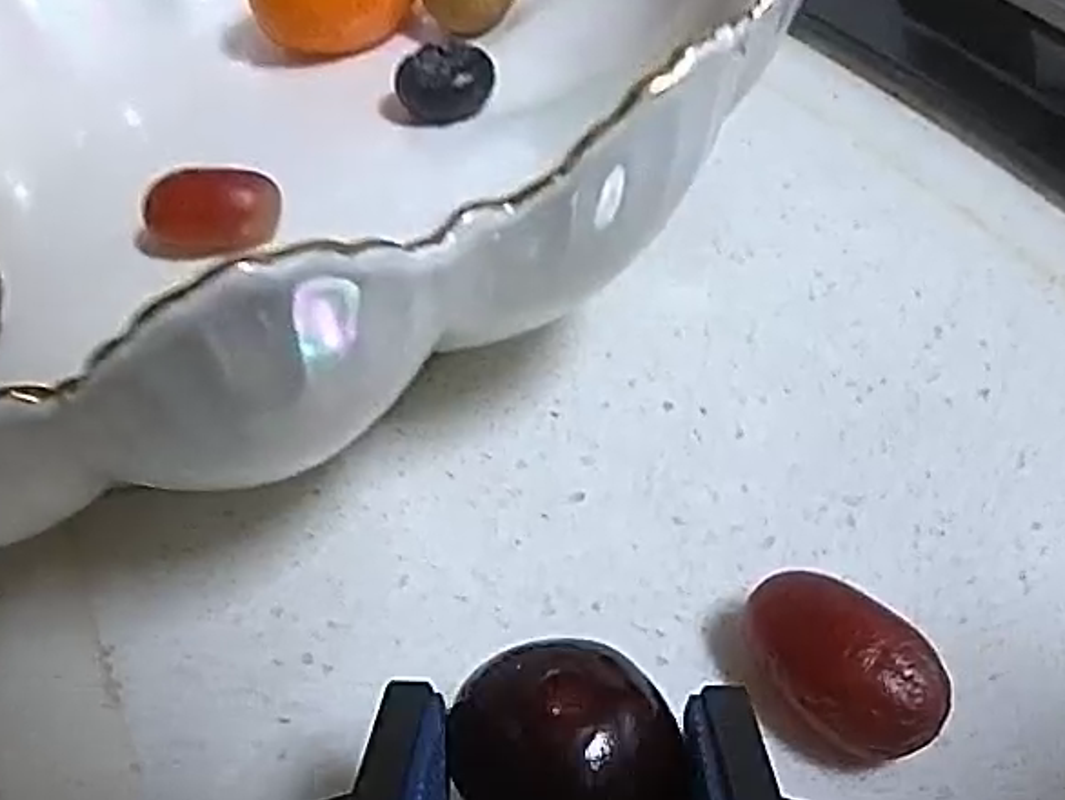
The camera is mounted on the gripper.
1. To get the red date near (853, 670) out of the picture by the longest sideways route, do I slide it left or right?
left
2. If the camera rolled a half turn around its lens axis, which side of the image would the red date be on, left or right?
left
